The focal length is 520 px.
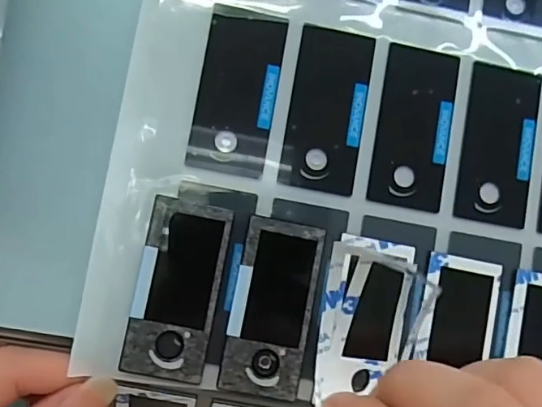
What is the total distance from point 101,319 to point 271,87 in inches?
3.92

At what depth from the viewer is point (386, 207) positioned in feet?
0.619

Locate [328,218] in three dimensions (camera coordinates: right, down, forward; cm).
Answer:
(2.0, 0.5, 18.4)

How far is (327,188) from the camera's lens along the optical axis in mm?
186

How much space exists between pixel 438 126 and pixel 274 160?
0.205 feet

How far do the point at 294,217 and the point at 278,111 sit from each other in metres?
0.038

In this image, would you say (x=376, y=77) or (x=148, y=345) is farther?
(x=376, y=77)

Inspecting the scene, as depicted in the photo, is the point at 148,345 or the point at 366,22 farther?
the point at 366,22

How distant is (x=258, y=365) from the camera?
0.176 m

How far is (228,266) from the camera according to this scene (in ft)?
0.584

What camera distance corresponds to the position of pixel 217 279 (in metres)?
0.177

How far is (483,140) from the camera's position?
0.641 ft

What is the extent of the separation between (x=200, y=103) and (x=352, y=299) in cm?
8.6

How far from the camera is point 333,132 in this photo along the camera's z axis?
18.9 cm

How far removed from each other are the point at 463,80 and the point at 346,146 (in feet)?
0.169

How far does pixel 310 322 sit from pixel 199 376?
42 millimetres

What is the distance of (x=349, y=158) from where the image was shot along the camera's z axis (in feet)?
0.619

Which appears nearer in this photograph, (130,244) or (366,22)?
(130,244)

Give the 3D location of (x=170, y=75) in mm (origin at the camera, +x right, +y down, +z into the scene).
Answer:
(-35, -45, 183)

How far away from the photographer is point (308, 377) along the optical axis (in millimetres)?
177

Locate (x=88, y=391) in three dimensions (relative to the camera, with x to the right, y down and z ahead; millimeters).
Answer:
(-61, 62, 170)
